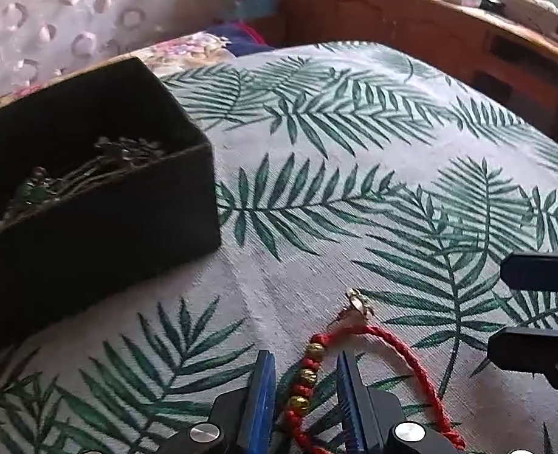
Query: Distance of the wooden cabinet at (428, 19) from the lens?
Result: 113.4 cm
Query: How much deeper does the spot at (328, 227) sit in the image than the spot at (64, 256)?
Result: 6.0 cm
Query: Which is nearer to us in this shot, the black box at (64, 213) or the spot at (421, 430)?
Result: The spot at (421, 430)
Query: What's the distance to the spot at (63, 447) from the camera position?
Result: 10.2 cm
